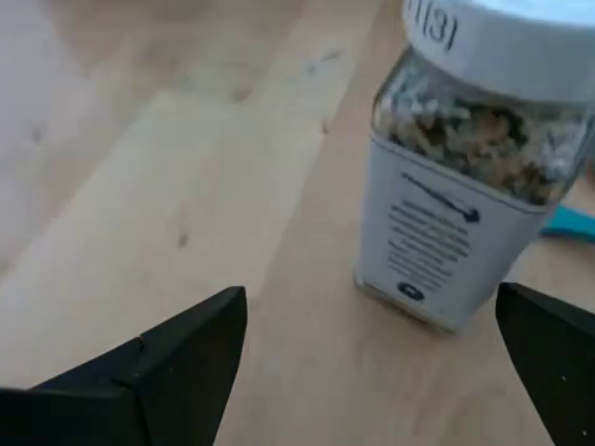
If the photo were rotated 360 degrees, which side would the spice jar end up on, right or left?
right
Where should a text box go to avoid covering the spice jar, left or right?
left
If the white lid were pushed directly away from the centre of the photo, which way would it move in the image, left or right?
right
